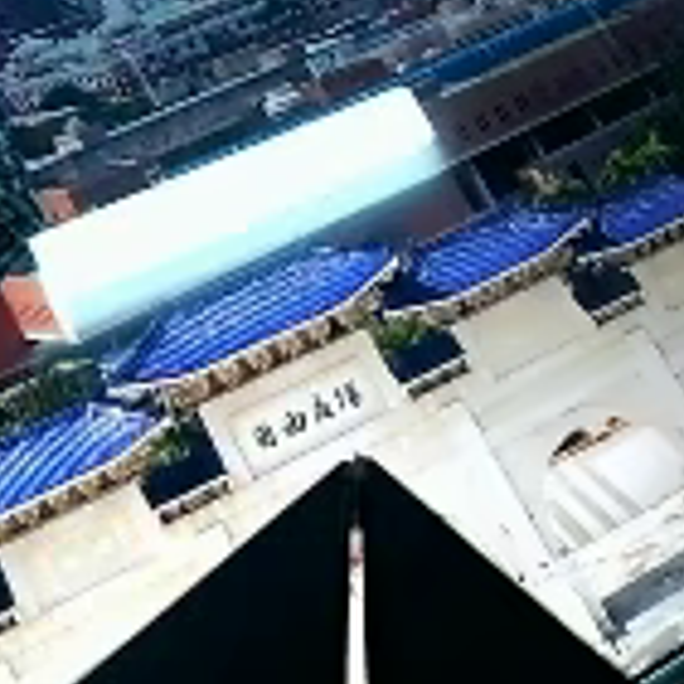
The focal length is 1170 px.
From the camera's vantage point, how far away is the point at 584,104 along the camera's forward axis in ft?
2.157

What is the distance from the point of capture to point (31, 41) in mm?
608

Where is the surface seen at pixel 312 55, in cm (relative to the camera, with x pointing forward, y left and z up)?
(63.7, 1.6, 15.7)

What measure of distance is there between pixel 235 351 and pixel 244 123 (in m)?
0.128

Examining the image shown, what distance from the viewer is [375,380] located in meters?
0.586

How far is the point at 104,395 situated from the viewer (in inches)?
22.11

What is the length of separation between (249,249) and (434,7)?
0.608 feet

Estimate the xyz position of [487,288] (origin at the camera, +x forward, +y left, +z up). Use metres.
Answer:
(0.611, -0.076, 0.028)

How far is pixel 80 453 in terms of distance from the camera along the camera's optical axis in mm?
551

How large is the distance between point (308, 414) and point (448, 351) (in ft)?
0.266

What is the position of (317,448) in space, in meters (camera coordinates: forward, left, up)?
(0.571, 0.012, -0.052)

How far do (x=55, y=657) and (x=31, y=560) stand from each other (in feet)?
0.148

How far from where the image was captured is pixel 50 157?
59.2 cm

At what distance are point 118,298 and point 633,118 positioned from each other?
306mm

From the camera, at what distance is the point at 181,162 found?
1.983 ft

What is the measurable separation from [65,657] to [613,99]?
41.8 centimetres

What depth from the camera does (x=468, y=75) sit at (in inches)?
25.61

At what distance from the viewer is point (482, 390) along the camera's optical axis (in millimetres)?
595
